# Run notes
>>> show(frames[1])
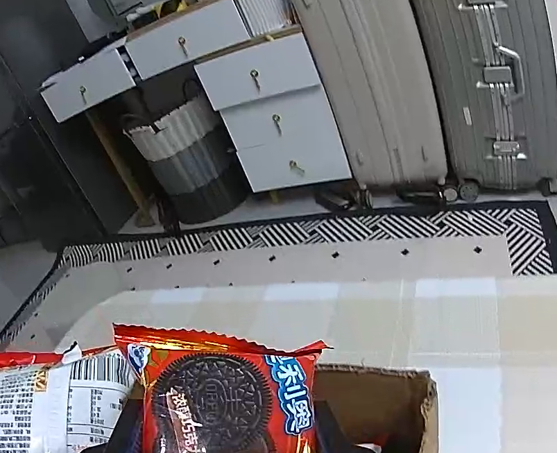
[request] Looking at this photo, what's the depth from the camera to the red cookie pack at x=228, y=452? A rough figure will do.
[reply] 0.1 m.
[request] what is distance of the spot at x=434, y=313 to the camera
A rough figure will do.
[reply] 0.3 m.
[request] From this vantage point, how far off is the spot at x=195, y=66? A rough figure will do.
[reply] 1.3 m.
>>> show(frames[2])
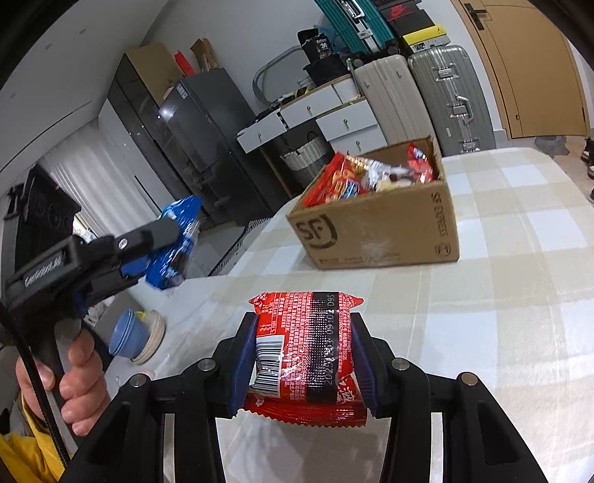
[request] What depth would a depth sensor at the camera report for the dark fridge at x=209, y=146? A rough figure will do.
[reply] 1.9 m.
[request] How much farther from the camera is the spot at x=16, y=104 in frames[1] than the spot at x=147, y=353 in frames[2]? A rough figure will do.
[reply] 0.9 m.
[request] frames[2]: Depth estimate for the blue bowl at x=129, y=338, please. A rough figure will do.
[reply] 0.6 m.
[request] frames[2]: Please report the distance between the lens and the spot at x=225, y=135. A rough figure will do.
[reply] 1.8 m.
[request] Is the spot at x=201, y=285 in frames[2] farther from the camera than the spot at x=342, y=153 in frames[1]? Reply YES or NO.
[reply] NO.
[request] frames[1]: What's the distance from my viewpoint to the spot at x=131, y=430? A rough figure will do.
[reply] 0.1 m.
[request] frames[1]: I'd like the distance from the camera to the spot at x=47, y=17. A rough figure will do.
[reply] 1.6 m.
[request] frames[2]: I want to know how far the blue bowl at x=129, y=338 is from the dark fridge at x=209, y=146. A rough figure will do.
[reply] 1.7 m.
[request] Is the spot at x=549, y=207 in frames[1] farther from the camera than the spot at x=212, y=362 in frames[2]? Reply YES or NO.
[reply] YES.
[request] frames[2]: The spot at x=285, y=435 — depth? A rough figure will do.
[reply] 0.2 m.
